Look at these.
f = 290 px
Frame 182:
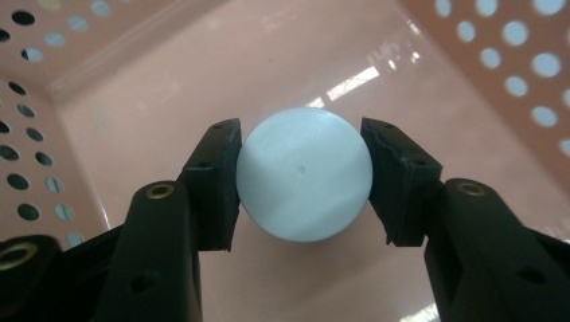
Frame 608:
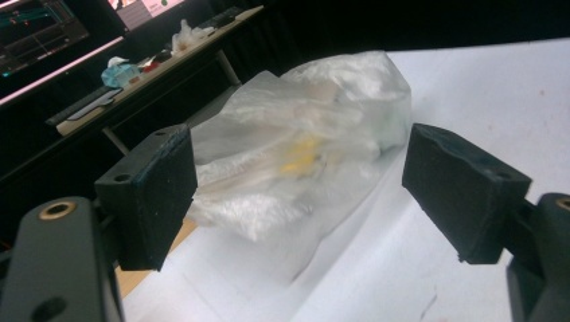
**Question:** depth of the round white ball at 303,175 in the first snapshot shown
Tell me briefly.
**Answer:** Around 8.1 centimetres.

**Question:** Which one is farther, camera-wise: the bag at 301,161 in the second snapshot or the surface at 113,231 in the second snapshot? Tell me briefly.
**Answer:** the bag at 301,161 in the second snapshot

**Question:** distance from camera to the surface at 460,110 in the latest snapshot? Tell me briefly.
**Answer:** I'd say 36.4 centimetres.

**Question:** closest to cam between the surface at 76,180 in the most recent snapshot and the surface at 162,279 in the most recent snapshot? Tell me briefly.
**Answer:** That's the surface at 162,279 in the most recent snapshot.

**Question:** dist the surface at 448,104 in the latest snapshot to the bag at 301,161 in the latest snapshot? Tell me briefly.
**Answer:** I get 22.3 centimetres.

